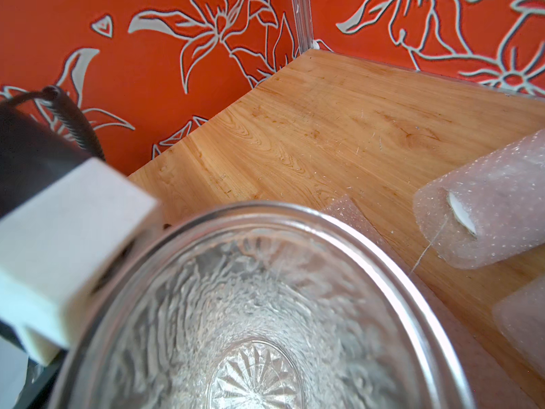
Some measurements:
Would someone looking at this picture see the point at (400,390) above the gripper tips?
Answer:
no
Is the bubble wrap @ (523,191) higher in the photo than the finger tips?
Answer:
yes
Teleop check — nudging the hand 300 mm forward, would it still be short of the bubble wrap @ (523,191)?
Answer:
no
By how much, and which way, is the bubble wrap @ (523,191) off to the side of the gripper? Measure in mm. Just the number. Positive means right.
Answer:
249
